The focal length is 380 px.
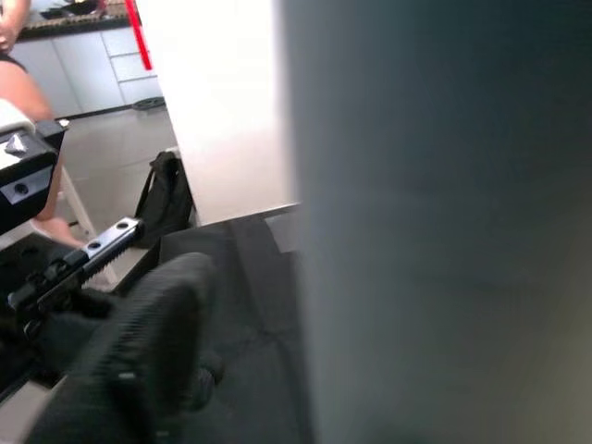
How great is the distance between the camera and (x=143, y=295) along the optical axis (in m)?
0.073

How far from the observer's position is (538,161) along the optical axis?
3.6 cm

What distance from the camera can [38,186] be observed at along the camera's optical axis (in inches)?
5.91

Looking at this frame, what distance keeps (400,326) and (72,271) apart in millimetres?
154

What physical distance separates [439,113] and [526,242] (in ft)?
0.056

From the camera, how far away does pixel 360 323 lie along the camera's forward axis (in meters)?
0.052

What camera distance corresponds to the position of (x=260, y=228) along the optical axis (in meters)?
0.307

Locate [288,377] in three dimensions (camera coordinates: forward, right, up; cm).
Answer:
(19.9, -0.3, -8.2)

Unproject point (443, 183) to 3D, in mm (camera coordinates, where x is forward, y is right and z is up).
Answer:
(41, 16, 4)

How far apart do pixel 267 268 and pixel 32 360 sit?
0.144 metres

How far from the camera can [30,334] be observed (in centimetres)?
15.0

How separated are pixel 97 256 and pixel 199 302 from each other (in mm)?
113

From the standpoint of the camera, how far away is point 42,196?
15.3 cm

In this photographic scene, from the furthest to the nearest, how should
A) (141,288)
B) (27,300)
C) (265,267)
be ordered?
(265,267)
(27,300)
(141,288)

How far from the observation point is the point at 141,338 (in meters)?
0.062

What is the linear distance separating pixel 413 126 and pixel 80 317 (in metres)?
0.168

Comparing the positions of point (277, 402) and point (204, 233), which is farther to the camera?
point (204, 233)

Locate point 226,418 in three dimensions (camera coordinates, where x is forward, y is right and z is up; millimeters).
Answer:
(181, -33, -95)

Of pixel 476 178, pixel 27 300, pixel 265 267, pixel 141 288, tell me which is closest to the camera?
pixel 476 178

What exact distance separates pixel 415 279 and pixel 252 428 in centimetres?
16.3

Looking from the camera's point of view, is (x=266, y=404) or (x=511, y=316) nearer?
(x=511, y=316)

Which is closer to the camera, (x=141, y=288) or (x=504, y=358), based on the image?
(x=504, y=358)

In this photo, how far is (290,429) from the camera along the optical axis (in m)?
0.177
